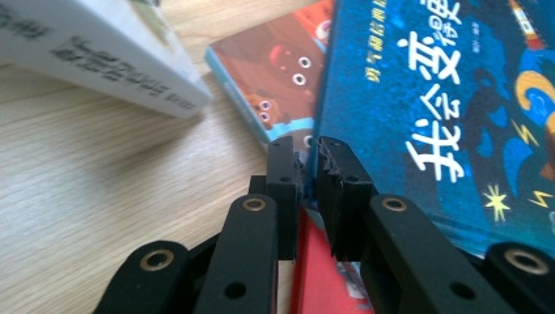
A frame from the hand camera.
What is the distance between the camera and point (238, 131)? Tell me briefly.
The distance from the camera to point (238, 131) is 5.3 inches.
What is the distance between the camera and point (135, 279)? Tell me briefly.
The distance from the camera to point (135, 279) is 2.1 inches.
What is the distance between the camera and point (517, 230)? Tell me briefly.
The distance from the camera to point (517, 230) is 5.5 inches.
